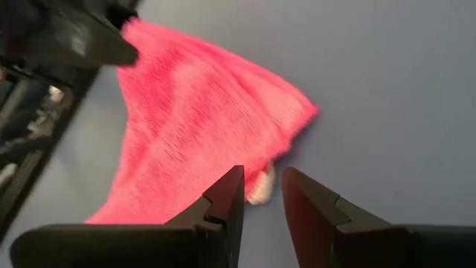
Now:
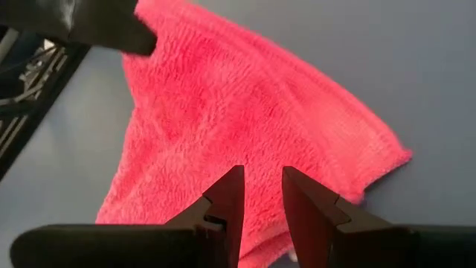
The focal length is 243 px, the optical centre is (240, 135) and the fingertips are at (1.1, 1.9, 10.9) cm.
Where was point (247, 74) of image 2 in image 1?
[206, 74]
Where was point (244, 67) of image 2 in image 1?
[203, 69]
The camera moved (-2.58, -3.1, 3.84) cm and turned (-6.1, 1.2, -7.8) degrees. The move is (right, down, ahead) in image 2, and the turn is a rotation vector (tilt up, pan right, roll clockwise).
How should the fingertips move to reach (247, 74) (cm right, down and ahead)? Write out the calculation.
Same point in image 1: (206, 74)
Lens distortion: small
Without the rotation = (206, 74) rotated by (6.1, -1.2, 7.8) degrees = (210, 41)
Parallax in x = 210 - 247 = -37 px
Pixels from centre = 210 - 240 = -30 px
Depth = (focal length * move right - pixels from centre * move ahead) / parallax = (243 * (-2.58) - (-30) * 3.84) / (-37) = (-626.94 - (-115.2)) / (-37) = -511.74 / (-37) = 13.8 cm
Right of the camera = (x - centre x) * depth / focal length = (247 - 240) * 13.8 / 243 = 0.4 cm
Down from the camera = (y - centre y) * depth / focal length = (74 - 135) * 13.8 / 243 = -3.5 cm
From the fingertips = (right, down, depth) - fingertips = (0.4, -3.5, 13.8) - (1.1, 1.9, 10.9) = (-0.7, -5.4, 2.9) cm
Would closing now pinch that exact spot? no
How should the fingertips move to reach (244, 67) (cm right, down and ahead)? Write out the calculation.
Same point in image 1: (203, 69)
Lens distortion: small
Without the rotation = (203, 69) rotated by (6.1, -1.2, 7.8) degrees = (208, 35)
Parallax in x = 208 - 244 = -36 px
Pixels from centre = 208 - 240 = -32 px
Depth = (focal length * move right - pixels from centre * move ahead) / parallax = (243 * (-2.58) - (-32) * 3.84) / (-36) = (-626.94 - (-122.88)) / (-36) = -504.06 / (-36) = 14.0 cm
Right of the camera = (x - centre x) * depth / focal length = (244 - 240) * 14.0 / 243 = 0.2 cm
Down from the camera = (y - centre y) * depth / focal length = (67 - 135) * 14.0 / 243 = -3.9 cm
From the fingertips = (right, down, depth) - fingertips = (0.2, -3.9, 14.0) - (1.1, 1.9, 10.9) = (-0.9, -5.8, 3.1) cm
Would closing now pinch that exact spot? no
